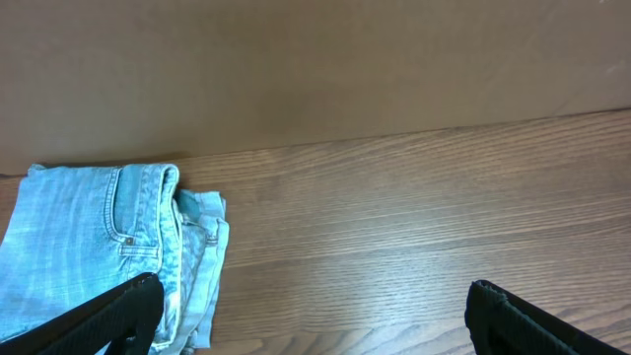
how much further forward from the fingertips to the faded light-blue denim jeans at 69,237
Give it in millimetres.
approximately 248 millimeters
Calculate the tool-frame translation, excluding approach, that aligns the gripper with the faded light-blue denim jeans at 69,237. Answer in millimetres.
left: 305 millimeters and down: 165 millimeters
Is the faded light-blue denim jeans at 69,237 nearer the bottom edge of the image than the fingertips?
no
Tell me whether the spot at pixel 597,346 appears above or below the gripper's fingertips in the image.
below
